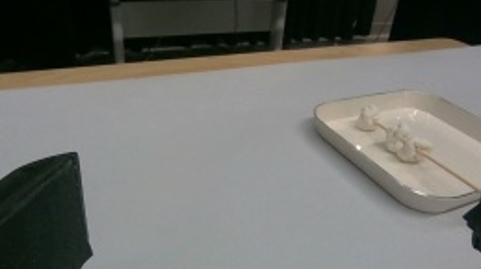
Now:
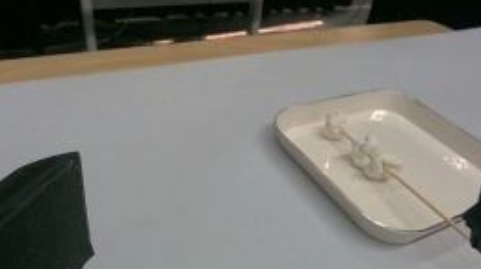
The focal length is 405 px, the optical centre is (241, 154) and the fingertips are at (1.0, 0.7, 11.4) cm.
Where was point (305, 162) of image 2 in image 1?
[345, 146]
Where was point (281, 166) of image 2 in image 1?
[321, 152]
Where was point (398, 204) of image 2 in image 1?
[431, 181]
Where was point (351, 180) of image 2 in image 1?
[387, 162]
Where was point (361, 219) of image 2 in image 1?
[399, 191]
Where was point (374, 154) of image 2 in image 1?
[406, 139]
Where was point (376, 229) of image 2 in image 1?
[413, 198]
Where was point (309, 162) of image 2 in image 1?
[349, 145]
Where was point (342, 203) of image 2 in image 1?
[381, 178]
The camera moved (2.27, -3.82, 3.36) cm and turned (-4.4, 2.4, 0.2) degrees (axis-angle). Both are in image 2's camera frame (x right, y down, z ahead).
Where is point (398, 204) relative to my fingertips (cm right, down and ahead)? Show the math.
Match in image 1: (431, 181)
Lens distortion: small
Corrected for the turn = (431, 181) rotated by (4.4, -2.4, -0.2) degrees = (410, 149)
Shift in y = 149 - 204 = -55 px
Pixels from centre = 149 - 154 = -5 px
Depth = (focal length × move down - pixels from centre × move ahead) / shift = (405 × (-3.82) - (-5) × 3.36) / (-55) = (-1547.1 - (-16.8)) / (-55) = -1530.3 / (-55) = 27.8 cm
Right of the camera = (x - centre x) × depth / focal length = (398 - 241) × 27.8 / 405 = 10.8 cm
Down from the camera = (y - centre y) × depth / focal length = (204 - 154) × 27.8 / 405 = 3.4 cm
Offset = (right, down, depth) - fingertips = (10.8, 3.4, 27.8) - (1.0, 0.7, 11.4) = (9.8, 2.7, 16.4) cm
Between the fingers? no
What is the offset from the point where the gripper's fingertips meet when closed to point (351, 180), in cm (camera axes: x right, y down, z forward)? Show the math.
Match in image 1: (387, 162)
Lens distortion: small
Corrected for the turn = (387, 162) rotated by (4.4, -2.4, -0.2) degrees = (368, 130)
Shift in y = 130 - 180 = -50 px
Pixels from centre = 130 - 154 = -24 px
Depth = (focal length × move down - pixels from centre × move ahead) / shift = (405 × (-3.82) - (-24) × 3.36) / (-50) = (-1547.1 - (-80.64)) / (-50) = -1466.46 / (-50) = 29.3 cm
Right of the camera = (x - centre x) × depth / focal length = (351 - 241) × 29.3 / 405 = 8.0 cm
Down from the camera = (y - centre y) × depth / focal length = (180 - 154) × 29.3 / 405 = 1.9 cm
Offset = (right, down, depth) - fingertips = (8.0, 1.9, 29.3) - (1.0, 0.7, 11.4) = (7.0, 1.2, 17.9) cm
Between the fingers? no
